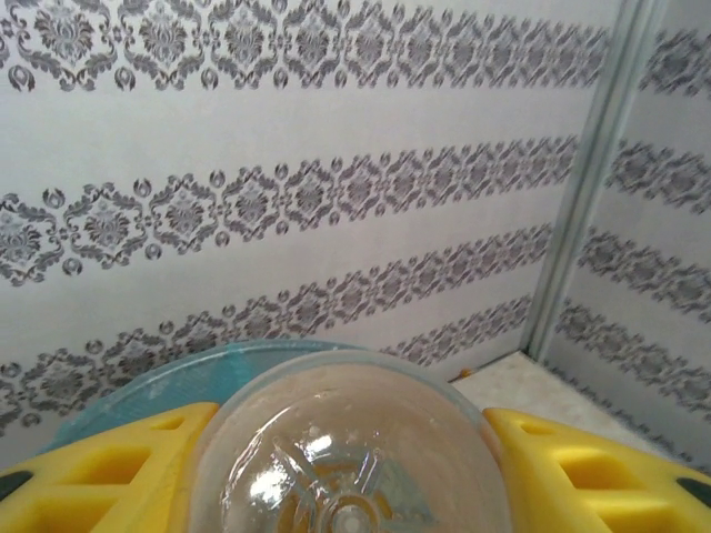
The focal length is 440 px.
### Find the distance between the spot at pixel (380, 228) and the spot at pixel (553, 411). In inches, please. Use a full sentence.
The Euclidean distance from the spot at pixel (380, 228) to the spot at pixel (553, 411) measures 16.1 inches.

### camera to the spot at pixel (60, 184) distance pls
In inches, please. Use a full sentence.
As far as I can tell, the spot at pixel (60, 184) is 12.2 inches from the camera.

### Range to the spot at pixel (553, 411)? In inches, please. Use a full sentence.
From where the picture was taken, the spot at pixel (553, 411) is about 25.7 inches away.

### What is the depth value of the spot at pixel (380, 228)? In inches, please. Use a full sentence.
Measured from the camera, the spot at pixel (380, 228) is 19.6 inches away.

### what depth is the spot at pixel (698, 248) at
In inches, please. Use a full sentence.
From the lens, the spot at pixel (698, 248) is about 22.2 inches away.

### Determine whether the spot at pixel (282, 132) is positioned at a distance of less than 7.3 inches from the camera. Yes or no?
No

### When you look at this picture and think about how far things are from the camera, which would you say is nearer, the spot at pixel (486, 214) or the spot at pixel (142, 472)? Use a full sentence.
Between the spot at pixel (486, 214) and the spot at pixel (142, 472), the one more in the foreground is the spot at pixel (142, 472).

